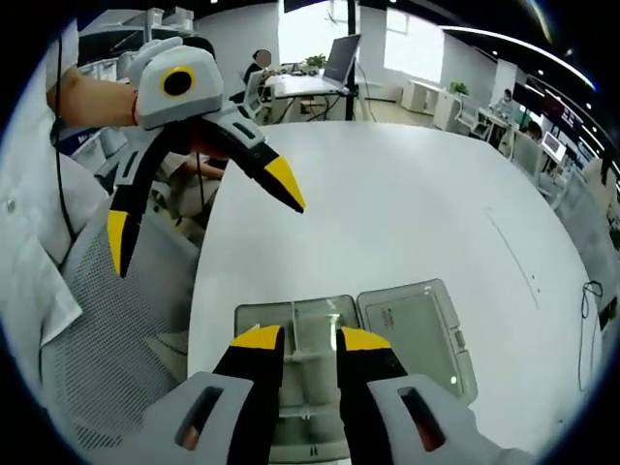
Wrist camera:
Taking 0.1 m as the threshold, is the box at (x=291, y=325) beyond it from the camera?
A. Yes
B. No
A.
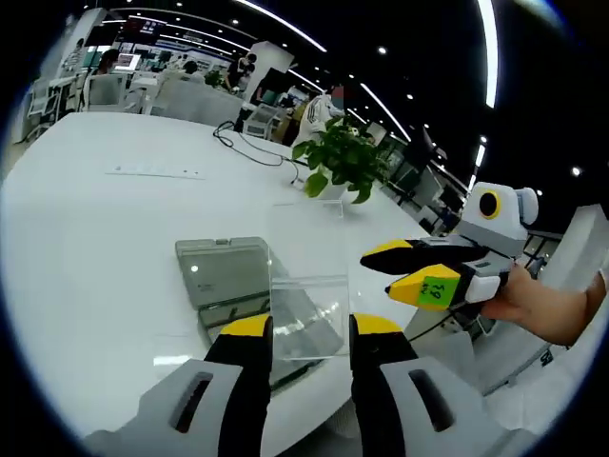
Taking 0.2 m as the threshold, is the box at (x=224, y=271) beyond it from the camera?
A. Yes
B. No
A.
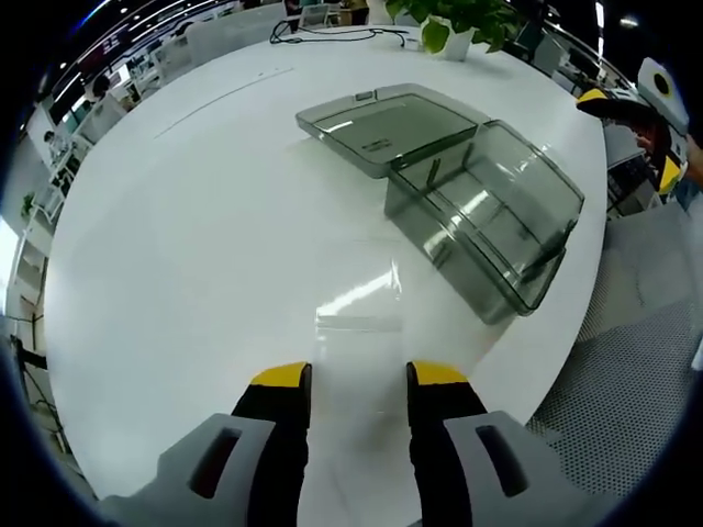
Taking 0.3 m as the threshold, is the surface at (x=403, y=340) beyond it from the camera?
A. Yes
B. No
B.
